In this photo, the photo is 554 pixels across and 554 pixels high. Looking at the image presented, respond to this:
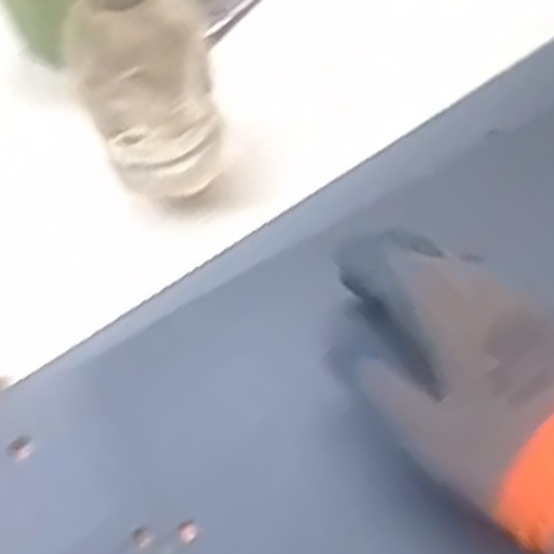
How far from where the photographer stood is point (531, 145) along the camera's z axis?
652mm

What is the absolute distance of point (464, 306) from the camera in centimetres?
43.7

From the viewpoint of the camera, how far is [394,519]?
1.837ft

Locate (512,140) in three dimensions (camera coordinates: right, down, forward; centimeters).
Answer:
(14.9, -8.7, 65.1)

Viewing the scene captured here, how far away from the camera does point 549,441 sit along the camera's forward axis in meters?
0.41

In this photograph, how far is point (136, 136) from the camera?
1.810ft

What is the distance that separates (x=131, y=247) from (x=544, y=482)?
38.5 centimetres

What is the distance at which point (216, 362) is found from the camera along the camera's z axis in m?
0.57

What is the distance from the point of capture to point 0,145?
0.72 meters

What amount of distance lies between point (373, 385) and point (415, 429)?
2.5 cm

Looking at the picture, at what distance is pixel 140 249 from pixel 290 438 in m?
0.21

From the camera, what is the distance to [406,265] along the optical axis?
449mm

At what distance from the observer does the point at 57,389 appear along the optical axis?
569mm

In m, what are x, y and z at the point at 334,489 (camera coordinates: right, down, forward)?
(0.030, 0.111, 0.564)

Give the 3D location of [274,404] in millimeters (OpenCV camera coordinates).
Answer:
(-2, 68, 571)
